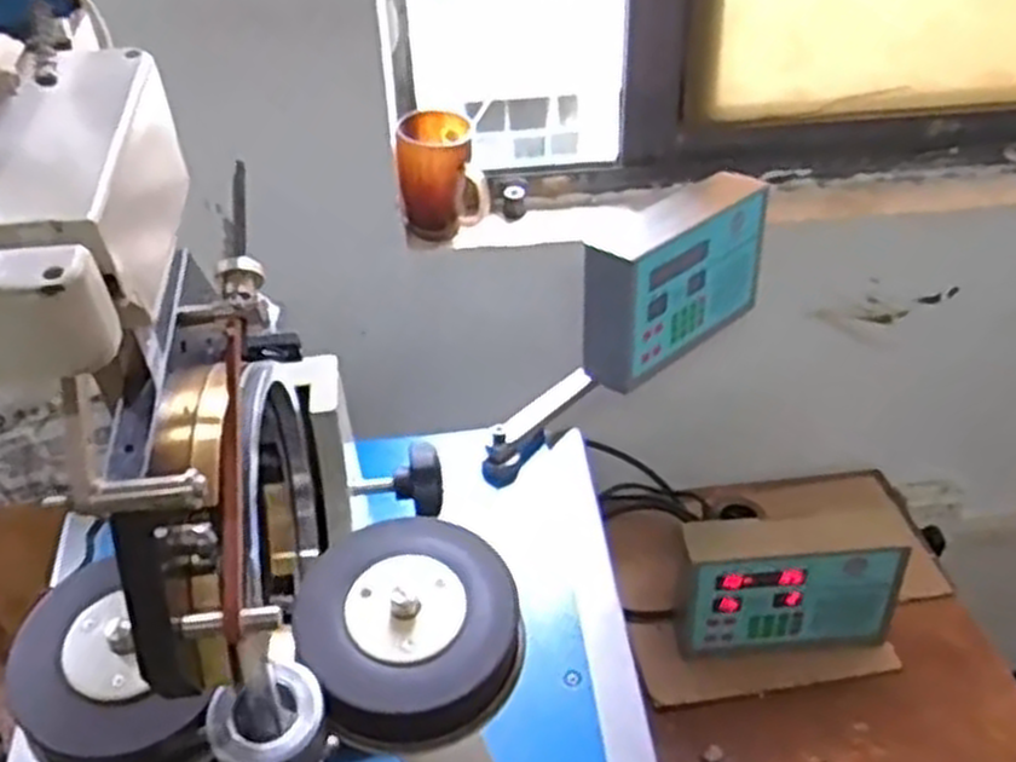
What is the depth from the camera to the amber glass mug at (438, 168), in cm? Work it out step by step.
Opposite edges: (433, 109), (433, 242)
Real size parallel to the image plane: about 14.0 cm
Size in pixels = 242 - 109 = 133 px
Focal length: about 970 px
Depth = focal length * real size / size in pixels = 970 * 14.0 / 133 = 102.1 cm
